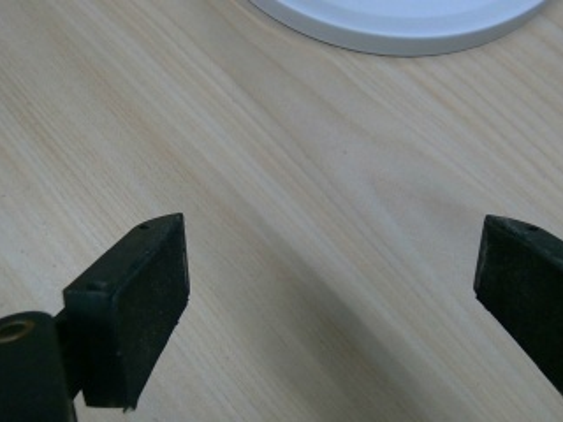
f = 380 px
Input: How far does the spot at (x=523, y=146) lie from the point of view of this shot?
A) 0.033 metres
B) 0.097 metres
C) 0.166 metres
D) 0.056 metres
Output: C)
Input: Estimate how far from the lens the spot at (x=69, y=196) is.
A) 0.081 metres
B) 0.163 metres
Output: B)
Input: What is the distance between the camera and the spot at (x=539, y=109)?
A) 0.360 metres
B) 0.171 metres
Output: B)
